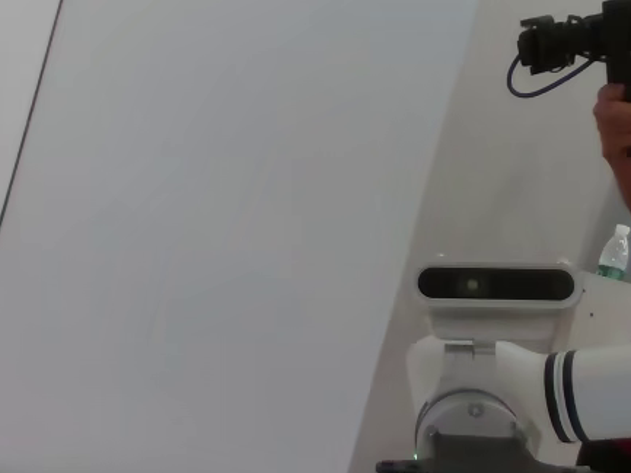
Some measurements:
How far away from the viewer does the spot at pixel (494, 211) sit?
Approx. 1.937 m
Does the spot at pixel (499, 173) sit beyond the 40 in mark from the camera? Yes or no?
Yes
